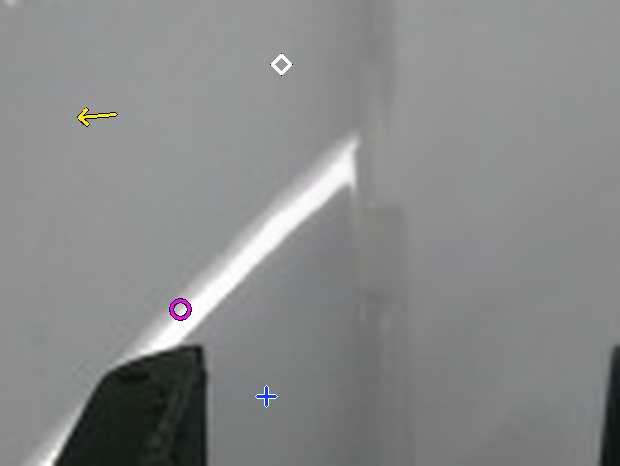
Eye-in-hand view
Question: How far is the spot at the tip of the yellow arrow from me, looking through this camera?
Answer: about 0.171 m

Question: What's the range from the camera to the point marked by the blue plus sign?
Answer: about 0.142 m

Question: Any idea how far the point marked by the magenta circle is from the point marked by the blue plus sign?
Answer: about 0.019 m

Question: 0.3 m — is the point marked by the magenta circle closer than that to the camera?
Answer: yes

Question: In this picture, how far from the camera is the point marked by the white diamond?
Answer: about 0.174 m

